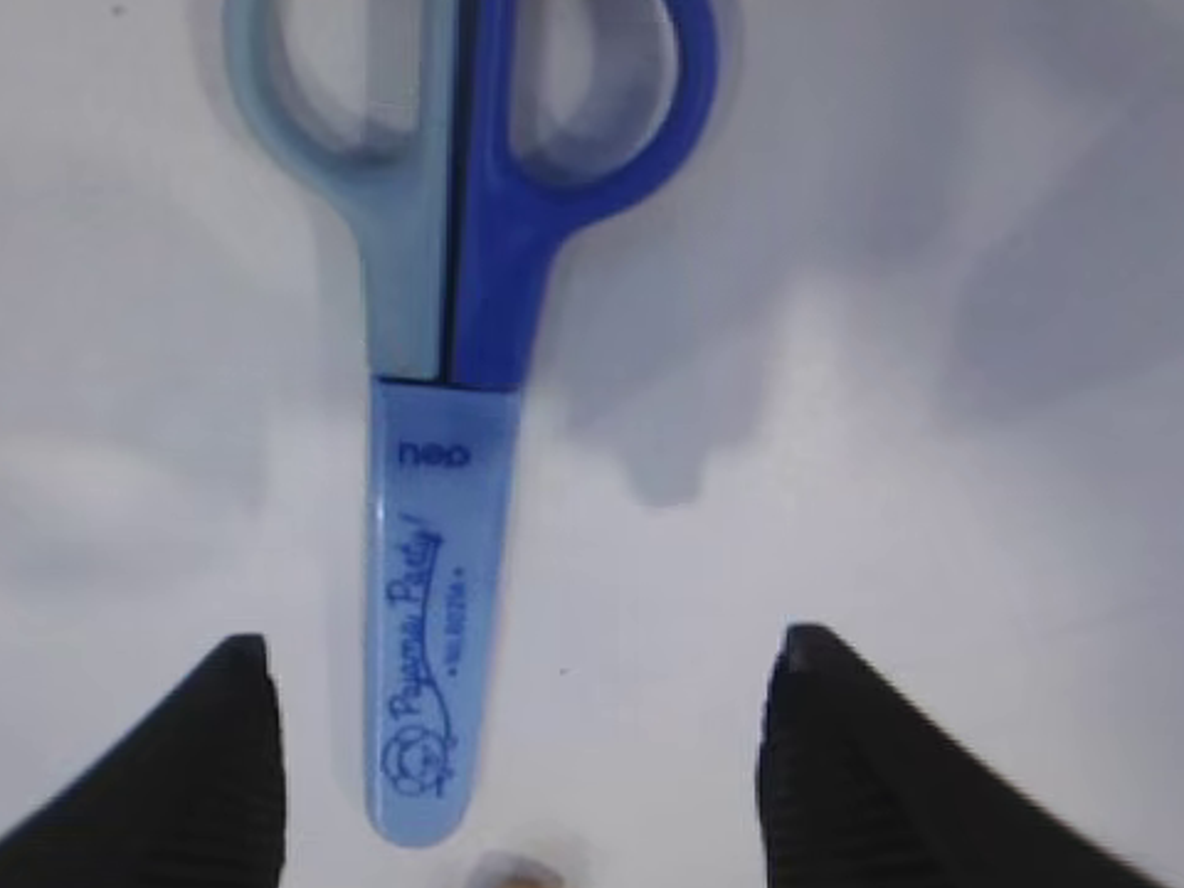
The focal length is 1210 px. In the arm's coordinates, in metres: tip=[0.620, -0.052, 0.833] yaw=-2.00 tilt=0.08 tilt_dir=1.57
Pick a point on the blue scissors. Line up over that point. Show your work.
Blue scissors: pixel (457, 282)
Going straight down, the gripper lands at: (529, 483)
Error right in the image ≈ -0.008 m
Error up in the image ≈ 0.027 m
Image right, in the arm's axes = (cos(yaw), sin(yaw)) = (cos(-2.00), sin(-2.00)) = (-0.416, -0.909)
Image up, in the arm's axes = (-sin(yaw), cos(yaw)) = (0.909, -0.416)
Move = error right × image right + error up × image up = -0.008 × (-0.416, -0.909) + 0.027 × (0.909, -0.416) = (0.028, -0.004) m
Target = tip + move = (0.620, -0.052) + (0.028, -0.004) = (0.648, -0.056) m
Distance to move = √(0.028² + (-0.004)²) = 0.028 m
Lined up already (within 0.02 m)? 0.028 ≥ 0.02, so no
